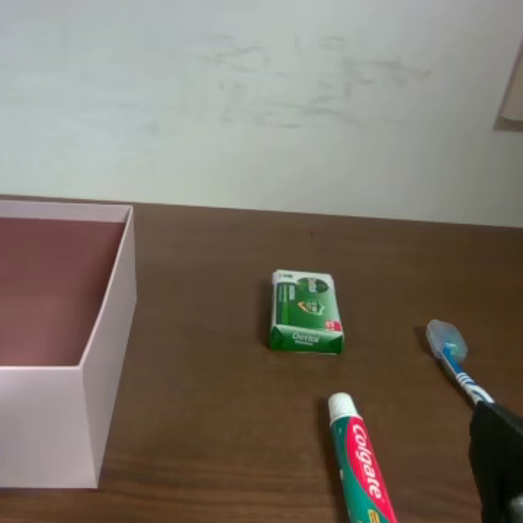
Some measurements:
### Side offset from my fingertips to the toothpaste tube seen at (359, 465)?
right 7.8 centimetres

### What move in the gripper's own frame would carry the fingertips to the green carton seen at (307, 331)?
right 6.5 centimetres; down 13.1 centimetres; forward 23.8 centimetres

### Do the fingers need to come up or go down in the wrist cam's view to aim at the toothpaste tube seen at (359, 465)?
down

